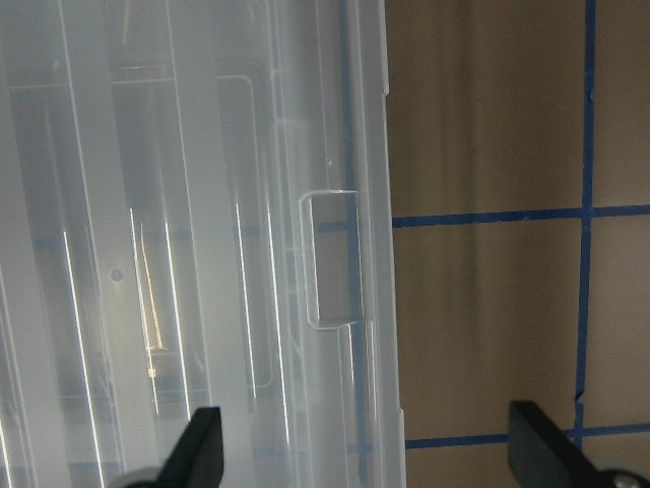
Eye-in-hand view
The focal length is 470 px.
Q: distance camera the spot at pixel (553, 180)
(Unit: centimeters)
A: 46.8 centimeters
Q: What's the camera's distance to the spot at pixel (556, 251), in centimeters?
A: 48.1 centimeters
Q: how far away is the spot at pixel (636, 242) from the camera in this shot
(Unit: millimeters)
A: 482 millimeters
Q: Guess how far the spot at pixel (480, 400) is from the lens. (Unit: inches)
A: 20.0 inches
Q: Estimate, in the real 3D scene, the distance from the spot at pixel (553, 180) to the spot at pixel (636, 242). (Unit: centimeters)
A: 11.2 centimeters
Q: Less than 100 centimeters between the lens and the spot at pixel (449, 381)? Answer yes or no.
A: yes
